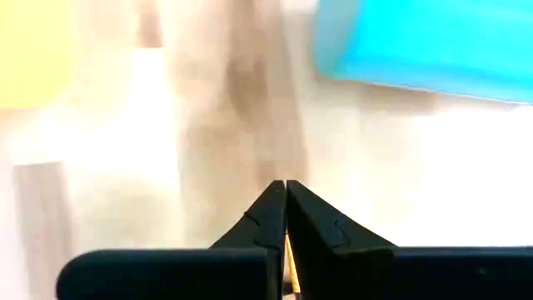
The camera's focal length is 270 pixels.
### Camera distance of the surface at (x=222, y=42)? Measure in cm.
12.1 cm.

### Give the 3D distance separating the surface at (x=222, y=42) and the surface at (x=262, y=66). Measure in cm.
2.0 cm.

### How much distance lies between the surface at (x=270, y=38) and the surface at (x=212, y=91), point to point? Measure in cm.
3.6 cm.

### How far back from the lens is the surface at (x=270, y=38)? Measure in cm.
12.5 cm.

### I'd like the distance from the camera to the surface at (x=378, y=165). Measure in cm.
13.6 cm.

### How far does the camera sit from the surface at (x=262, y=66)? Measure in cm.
12.5 cm.

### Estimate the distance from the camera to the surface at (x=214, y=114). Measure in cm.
12.1 cm.

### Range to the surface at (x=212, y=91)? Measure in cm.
12.1 cm.

